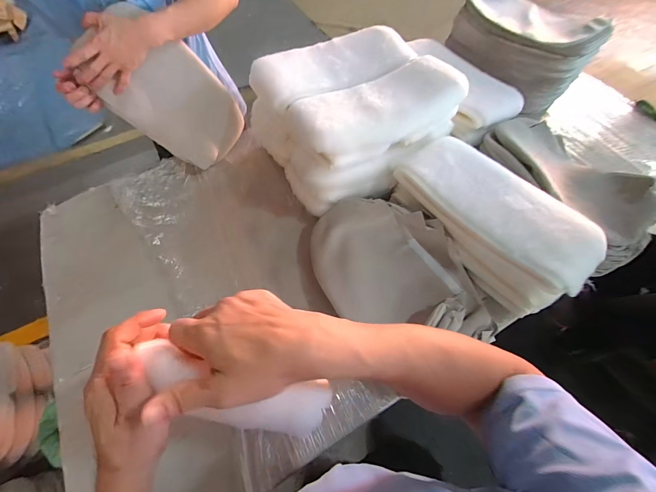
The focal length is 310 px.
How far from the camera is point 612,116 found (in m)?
1.129

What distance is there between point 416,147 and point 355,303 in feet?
1.456

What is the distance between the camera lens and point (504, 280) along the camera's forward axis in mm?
701

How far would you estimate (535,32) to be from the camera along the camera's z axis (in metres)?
0.960

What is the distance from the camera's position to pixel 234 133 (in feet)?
3.374

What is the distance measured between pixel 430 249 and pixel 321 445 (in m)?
0.517

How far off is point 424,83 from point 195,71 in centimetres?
60.5

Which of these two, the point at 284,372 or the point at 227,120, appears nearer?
the point at 284,372

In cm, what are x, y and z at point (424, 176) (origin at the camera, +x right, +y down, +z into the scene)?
(24.0, -17.3, 78.5)

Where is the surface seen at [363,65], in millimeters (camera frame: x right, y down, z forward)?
(101, -519, 902)

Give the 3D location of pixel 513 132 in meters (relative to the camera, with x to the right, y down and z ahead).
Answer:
(0.577, -0.353, 0.978)

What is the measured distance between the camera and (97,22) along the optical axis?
674mm

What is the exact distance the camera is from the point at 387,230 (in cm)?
80.5

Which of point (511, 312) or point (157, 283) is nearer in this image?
point (511, 312)

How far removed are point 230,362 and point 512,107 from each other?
104.6 cm

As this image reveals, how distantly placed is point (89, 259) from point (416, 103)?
0.977 meters

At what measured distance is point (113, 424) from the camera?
26.0 centimetres

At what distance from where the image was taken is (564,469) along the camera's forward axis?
0.759 feet

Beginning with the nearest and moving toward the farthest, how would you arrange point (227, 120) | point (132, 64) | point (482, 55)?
point (132, 64) < point (227, 120) < point (482, 55)

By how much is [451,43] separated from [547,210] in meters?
0.861

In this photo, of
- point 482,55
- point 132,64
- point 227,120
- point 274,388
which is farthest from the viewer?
point 482,55

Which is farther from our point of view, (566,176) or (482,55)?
(482,55)

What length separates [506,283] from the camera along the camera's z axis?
0.699 metres
